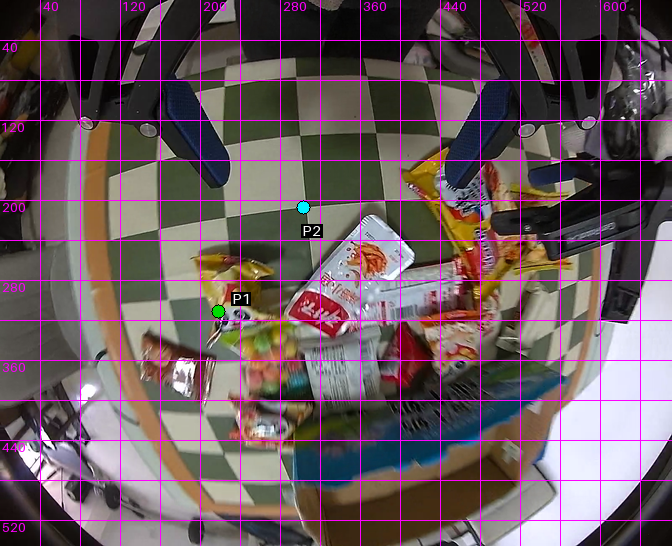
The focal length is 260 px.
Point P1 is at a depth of twenty centimetres.
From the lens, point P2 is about twenty-four centimetres away.
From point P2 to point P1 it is twelve centimetres.
